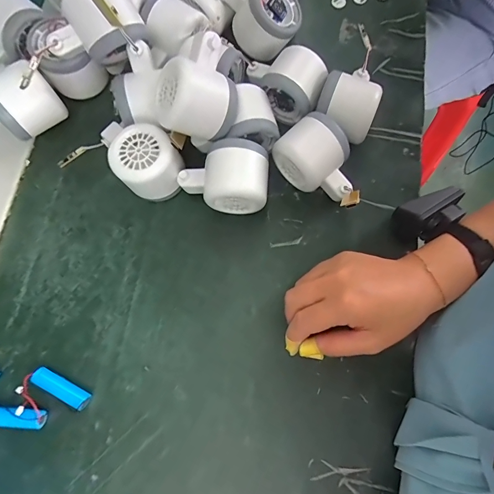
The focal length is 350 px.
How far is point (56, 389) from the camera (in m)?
0.294
